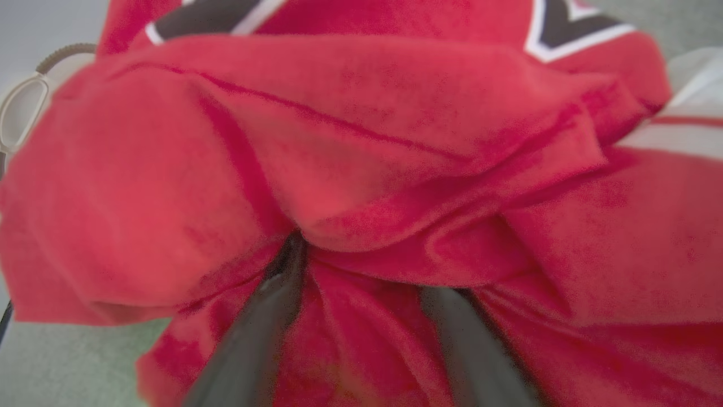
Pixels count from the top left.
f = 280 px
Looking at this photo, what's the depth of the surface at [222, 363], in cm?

~5.7 centimetres

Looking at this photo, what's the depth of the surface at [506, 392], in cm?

~5.5 centimetres

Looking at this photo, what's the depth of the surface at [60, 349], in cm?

~9.0 centimetres

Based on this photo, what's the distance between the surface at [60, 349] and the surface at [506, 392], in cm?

~14.0 centimetres

